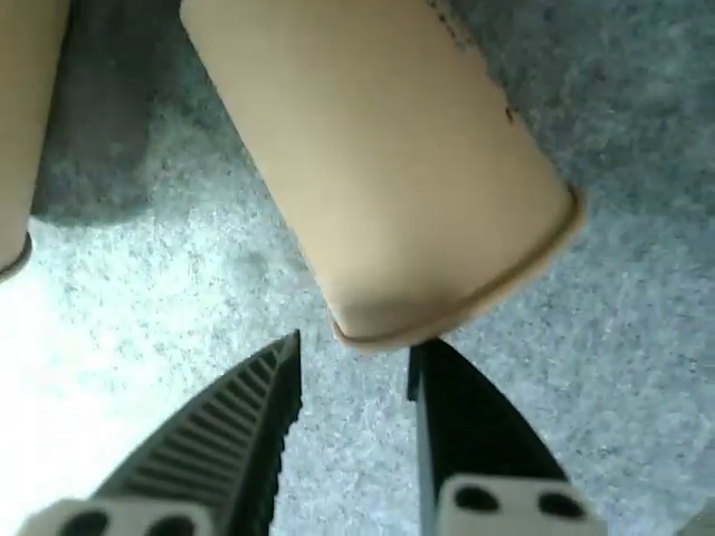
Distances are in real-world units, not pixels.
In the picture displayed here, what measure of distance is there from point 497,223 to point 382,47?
4.7 cm

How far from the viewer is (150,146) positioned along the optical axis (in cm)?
17.7

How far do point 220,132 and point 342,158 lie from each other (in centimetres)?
7.1

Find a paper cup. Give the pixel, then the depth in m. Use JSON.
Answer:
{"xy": [380, 169], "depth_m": 0.117}

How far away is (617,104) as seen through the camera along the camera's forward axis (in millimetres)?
154

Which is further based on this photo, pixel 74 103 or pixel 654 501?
pixel 654 501

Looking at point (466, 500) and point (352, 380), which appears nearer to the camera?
point (466, 500)

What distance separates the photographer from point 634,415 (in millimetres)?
216

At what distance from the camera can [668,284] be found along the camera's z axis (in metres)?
0.18

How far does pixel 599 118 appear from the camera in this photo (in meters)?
0.16

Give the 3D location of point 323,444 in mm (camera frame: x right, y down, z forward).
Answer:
(-12, 89, 247)

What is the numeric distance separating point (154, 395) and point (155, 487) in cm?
16.6

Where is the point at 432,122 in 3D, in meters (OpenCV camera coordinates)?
(0.019, -0.031, 0.115)

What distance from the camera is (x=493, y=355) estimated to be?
208 millimetres

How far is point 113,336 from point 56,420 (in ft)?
0.21

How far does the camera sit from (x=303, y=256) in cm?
19.9

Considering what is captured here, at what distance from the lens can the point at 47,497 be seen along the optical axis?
0.27 meters

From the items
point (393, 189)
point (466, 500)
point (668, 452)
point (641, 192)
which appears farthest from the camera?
point (668, 452)
